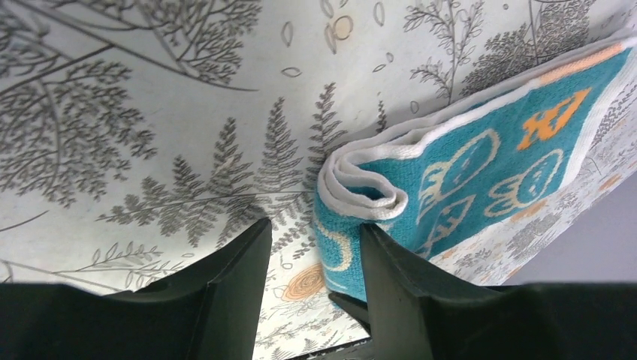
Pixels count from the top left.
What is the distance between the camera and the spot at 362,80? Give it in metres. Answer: The depth is 0.121 metres.
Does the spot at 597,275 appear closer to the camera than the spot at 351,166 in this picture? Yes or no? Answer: no
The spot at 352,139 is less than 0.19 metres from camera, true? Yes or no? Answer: yes
